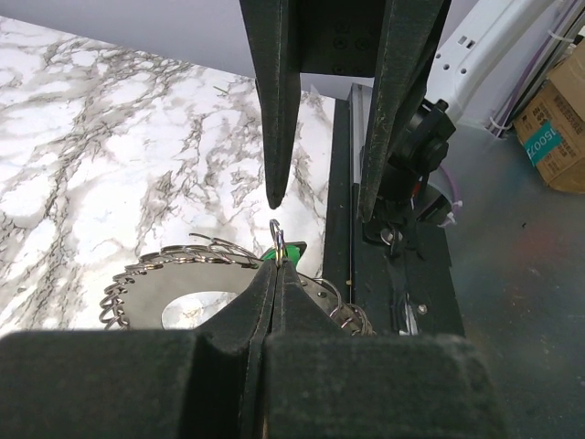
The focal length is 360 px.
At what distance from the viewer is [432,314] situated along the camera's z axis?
39.0cm

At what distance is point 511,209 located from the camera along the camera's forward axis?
1.797 feet

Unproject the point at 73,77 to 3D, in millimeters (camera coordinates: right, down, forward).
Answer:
(-346, -229, 553)

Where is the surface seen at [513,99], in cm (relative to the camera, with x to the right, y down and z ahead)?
(40.7, -23.2, 66.0)

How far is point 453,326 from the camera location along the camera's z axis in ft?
1.260

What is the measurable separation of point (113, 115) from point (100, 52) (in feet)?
0.640

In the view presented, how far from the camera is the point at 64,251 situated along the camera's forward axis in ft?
1.161

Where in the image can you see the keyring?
[152,266]

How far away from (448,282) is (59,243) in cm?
42.9

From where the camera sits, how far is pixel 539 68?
0.615 m

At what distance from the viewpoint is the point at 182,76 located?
0.619m

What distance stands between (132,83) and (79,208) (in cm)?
27.9

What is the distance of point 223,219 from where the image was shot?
1.388ft

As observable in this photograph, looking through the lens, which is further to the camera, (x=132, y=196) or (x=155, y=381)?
(x=132, y=196)

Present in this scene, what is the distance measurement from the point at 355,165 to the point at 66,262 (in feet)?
1.282

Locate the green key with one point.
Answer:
(290,250)

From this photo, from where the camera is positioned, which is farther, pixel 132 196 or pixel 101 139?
pixel 101 139

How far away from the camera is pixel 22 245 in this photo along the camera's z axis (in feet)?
1.143

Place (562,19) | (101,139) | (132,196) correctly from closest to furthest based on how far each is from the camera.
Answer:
(132,196), (101,139), (562,19)
